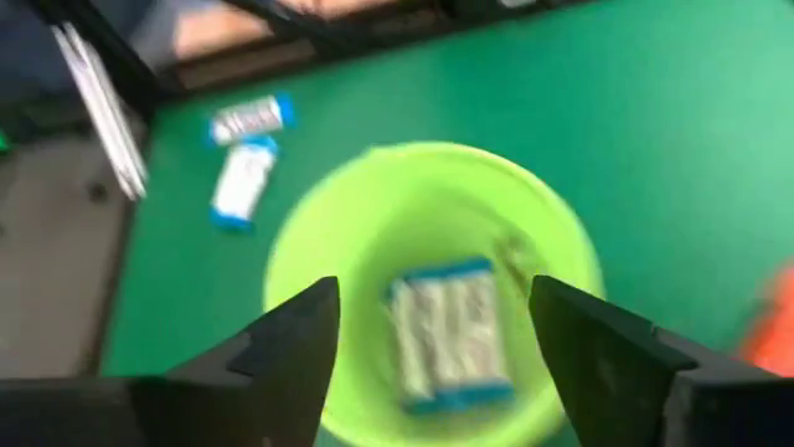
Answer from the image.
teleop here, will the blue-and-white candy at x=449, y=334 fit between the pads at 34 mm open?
No
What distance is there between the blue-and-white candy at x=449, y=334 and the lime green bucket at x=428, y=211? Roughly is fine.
80 mm
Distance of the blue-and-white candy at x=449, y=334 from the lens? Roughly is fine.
258 mm
